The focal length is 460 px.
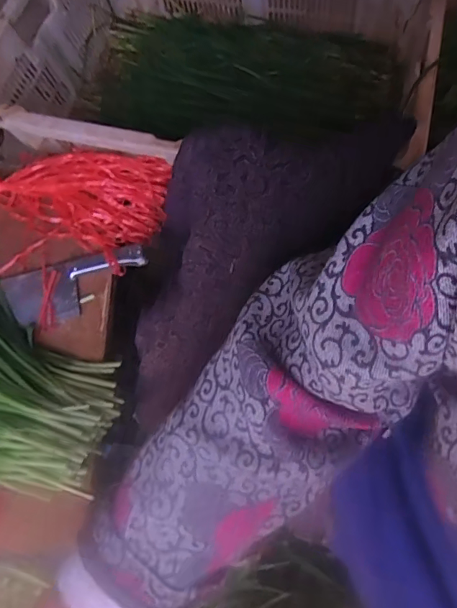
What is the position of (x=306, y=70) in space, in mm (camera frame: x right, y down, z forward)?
(147, -444, 817)

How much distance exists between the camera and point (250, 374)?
0.273 metres

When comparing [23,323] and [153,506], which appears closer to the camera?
[153,506]

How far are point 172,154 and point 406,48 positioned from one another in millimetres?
532

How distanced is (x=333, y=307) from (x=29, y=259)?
555 mm

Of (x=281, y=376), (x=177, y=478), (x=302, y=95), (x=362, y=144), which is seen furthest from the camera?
(x=302, y=95)

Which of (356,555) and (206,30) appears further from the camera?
(206,30)

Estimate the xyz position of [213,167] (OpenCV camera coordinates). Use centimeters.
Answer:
(-1.3, -12.9, 42.4)

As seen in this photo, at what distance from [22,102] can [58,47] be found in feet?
0.473

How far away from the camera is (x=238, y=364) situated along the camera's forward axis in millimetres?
280

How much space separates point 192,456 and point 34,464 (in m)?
0.319

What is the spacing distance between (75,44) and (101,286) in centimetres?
56.6

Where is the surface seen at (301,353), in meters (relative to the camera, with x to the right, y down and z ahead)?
(0.044, 0.028, 0.269)

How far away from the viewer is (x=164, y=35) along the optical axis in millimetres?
926

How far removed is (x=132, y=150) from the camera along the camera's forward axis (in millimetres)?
643

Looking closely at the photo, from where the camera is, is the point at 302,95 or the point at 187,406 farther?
the point at 302,95

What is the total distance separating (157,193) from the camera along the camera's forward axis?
0.679 m

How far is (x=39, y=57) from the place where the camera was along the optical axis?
2.687ft

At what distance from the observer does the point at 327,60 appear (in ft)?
2.659

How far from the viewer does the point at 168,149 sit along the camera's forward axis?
0.613 metres

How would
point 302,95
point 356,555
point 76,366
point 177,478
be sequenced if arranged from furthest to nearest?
point 302,95
point 76,366
point 356,555
point 177,478

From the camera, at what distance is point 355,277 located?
0.236 m

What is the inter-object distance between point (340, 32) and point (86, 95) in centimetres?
53.3
